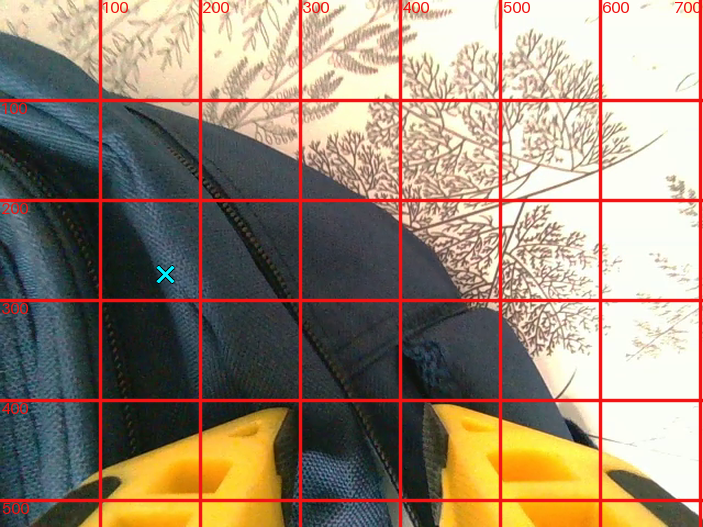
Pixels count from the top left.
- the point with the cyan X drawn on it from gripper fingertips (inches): 2
